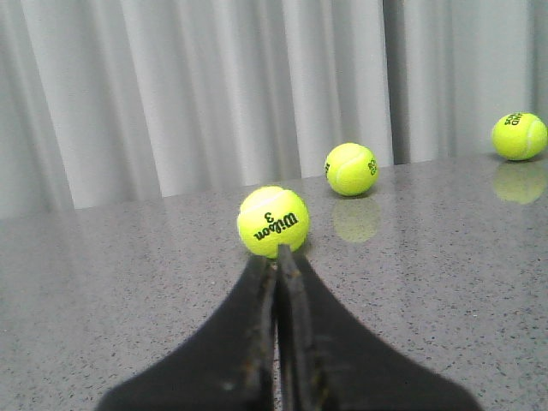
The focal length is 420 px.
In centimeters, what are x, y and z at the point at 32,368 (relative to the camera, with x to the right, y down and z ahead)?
(-16.6, 12.5, 29.0)

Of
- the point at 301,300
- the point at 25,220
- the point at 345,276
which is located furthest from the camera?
the point at 25,220

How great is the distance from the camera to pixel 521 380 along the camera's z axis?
218 mm

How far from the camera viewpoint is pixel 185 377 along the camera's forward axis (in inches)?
2.44

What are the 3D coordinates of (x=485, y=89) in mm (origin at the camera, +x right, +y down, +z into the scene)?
(325, -150, 654)

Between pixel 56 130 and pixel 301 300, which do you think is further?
pixel 56 130

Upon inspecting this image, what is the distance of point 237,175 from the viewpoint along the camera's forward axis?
2.229ft

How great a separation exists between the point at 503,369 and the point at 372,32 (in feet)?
1.651

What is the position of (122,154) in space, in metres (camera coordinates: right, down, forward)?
(-0.247, -0.052, 0.683)

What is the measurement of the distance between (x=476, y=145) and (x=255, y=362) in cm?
70.3

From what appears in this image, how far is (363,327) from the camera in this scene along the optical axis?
3.13 inches

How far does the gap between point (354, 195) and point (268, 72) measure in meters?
0.244

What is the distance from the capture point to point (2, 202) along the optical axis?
679 millimetres

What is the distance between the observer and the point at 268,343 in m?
0.085

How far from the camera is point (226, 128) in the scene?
2.166 ft

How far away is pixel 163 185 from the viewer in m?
0.673

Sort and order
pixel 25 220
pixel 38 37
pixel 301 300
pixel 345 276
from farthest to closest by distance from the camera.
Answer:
1. pixel 25 220
2. pixel 38 37
3. pixel 345 276
4. pixel 301 300

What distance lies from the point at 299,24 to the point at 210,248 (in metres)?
0.357

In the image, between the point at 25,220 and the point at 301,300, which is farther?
the point at 25,220

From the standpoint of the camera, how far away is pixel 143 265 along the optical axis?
431 millimetres

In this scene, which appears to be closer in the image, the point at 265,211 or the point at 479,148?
the point at 265,211

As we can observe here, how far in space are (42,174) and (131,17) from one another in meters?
0.297

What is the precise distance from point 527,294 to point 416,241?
0.372 feet
